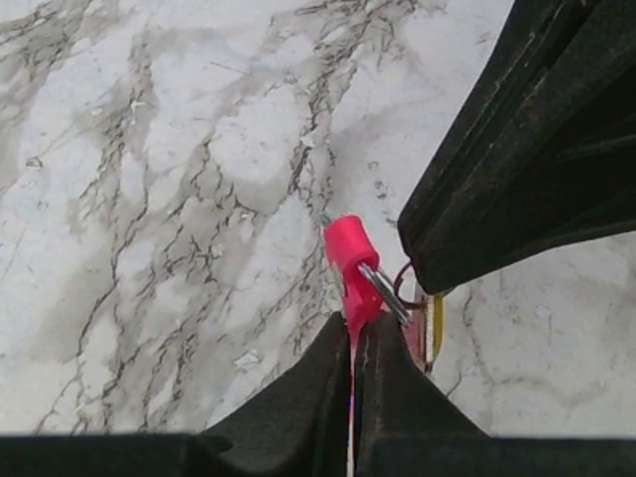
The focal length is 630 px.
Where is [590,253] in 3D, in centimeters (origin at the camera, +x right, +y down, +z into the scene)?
(14.1, 0.8, 31.2)

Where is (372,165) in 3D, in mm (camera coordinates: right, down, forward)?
(29, -38, 331)

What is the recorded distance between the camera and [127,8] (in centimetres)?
37.4

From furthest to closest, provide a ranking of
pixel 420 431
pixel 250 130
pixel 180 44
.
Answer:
pixel 180 44 > pixel 250 130 > pixel 420 431

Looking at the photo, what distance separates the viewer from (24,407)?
0.265 meters

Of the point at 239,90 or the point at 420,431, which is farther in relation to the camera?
the point at 239,90

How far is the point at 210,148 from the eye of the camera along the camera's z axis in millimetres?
330

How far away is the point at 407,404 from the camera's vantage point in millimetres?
87

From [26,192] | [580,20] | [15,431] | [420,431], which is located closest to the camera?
[420,431]

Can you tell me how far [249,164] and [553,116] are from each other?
23.7cm

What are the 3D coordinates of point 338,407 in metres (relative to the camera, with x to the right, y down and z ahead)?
(0.003, 0.024, 0.088)

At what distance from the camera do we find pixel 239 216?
312 millimetres

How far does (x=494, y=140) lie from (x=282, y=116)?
0.240 m

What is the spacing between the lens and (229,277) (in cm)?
29.6

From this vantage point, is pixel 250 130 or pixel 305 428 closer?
pixel 305 428

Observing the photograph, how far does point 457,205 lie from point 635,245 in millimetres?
245

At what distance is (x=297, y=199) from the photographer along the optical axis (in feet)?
1.044

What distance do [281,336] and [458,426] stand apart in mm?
209

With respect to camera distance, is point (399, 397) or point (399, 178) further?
point (399, 178)

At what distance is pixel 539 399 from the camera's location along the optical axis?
274 mm

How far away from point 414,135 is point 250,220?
0.102 meters

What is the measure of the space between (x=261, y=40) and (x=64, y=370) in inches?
8.16

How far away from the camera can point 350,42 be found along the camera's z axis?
1.222 ft
